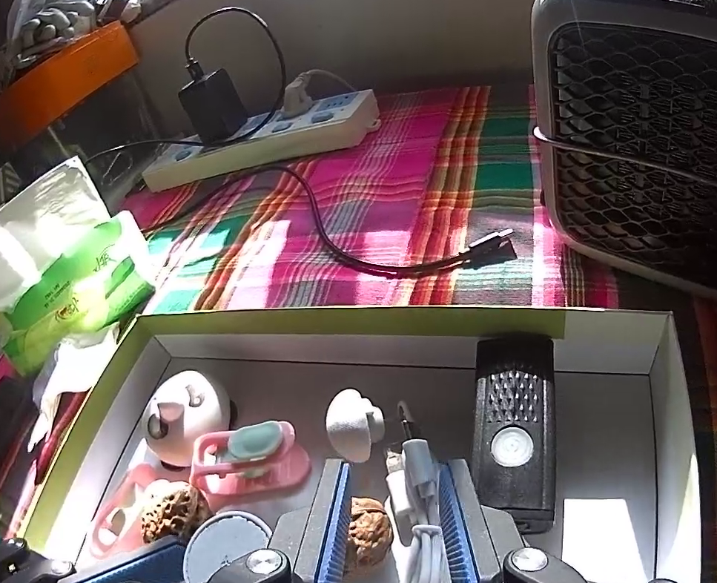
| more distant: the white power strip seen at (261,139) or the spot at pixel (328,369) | the white power strip seen at (261,139) |
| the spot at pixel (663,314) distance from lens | 13 cm |
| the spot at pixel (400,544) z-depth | 13 cm |
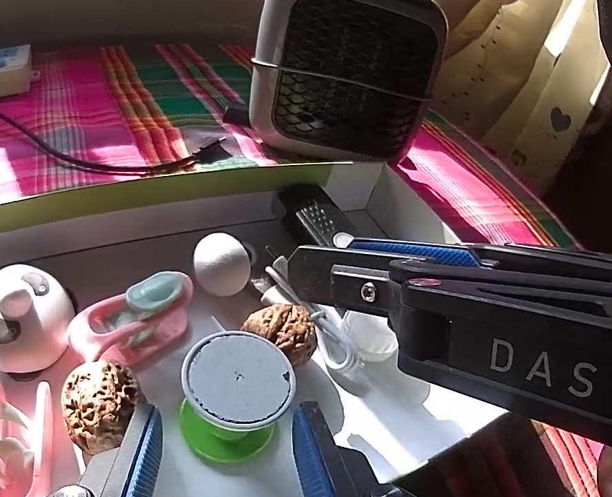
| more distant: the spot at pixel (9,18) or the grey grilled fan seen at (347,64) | the spot at pixel (9,18) |
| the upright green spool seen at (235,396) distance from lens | 11 cm |
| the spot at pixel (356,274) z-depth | 12 cm |
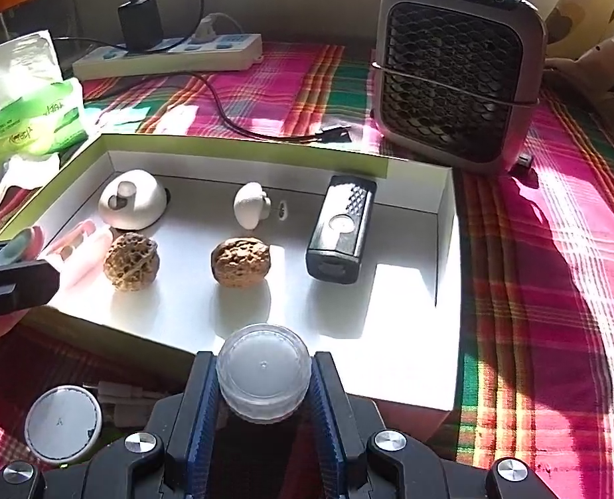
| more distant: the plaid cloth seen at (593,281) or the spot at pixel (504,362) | the plaid cloth seen at (593,281) |
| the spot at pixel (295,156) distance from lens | 25 cm |
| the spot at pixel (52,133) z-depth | 30 cm |
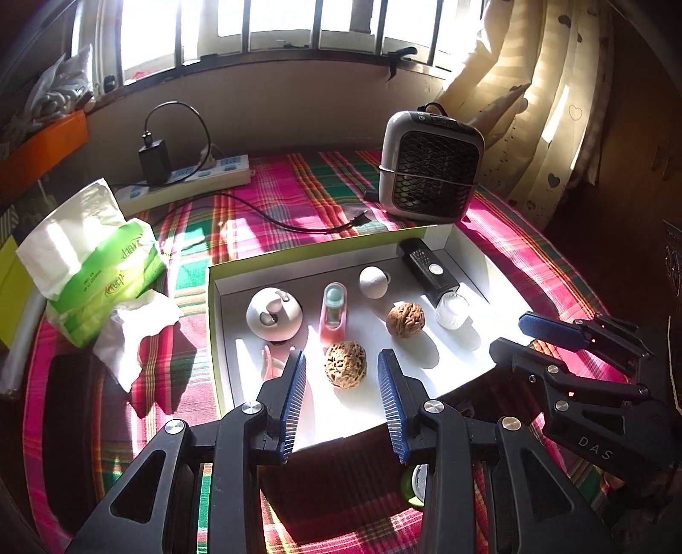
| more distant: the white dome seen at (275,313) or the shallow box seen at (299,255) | the shallow box |
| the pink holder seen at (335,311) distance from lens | 19 cm |
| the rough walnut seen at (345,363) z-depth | 15 cm |
